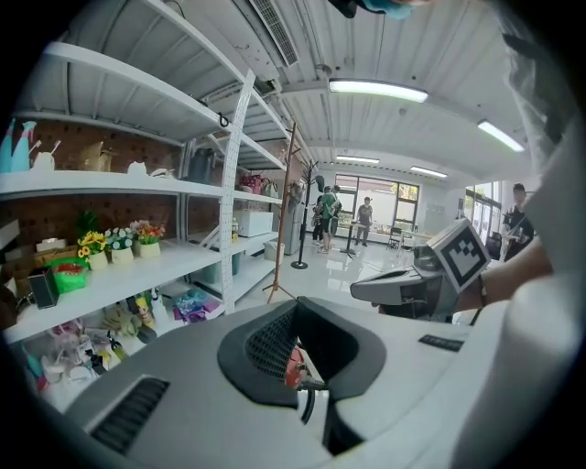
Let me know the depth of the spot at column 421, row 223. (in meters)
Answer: 4.246
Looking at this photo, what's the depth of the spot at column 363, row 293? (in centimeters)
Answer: 18.2
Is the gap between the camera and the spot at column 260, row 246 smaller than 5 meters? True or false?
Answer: True.
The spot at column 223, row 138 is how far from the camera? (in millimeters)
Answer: 854
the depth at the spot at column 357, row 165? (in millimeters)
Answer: 4689
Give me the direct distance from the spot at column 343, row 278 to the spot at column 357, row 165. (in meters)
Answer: 4.585
